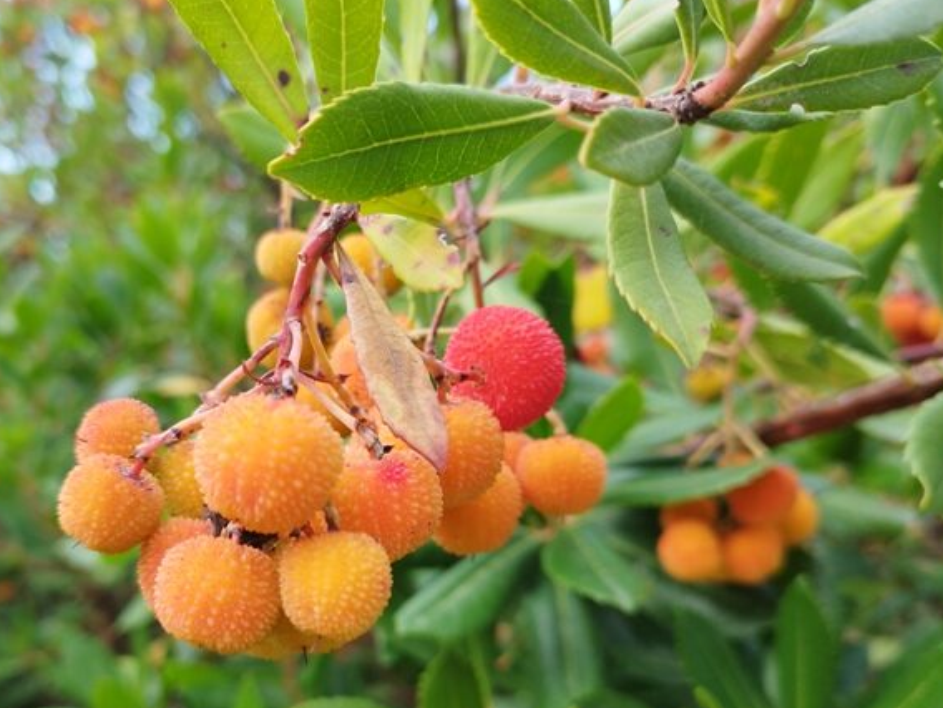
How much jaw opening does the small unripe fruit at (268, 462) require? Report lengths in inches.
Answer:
0.7
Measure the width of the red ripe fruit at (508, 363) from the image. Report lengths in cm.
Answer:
1.7
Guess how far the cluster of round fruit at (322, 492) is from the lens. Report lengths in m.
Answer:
0.175
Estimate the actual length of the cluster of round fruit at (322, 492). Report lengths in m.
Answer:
0.067
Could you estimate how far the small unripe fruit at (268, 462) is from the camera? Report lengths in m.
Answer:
0.170
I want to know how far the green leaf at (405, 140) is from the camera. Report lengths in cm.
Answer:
17.3
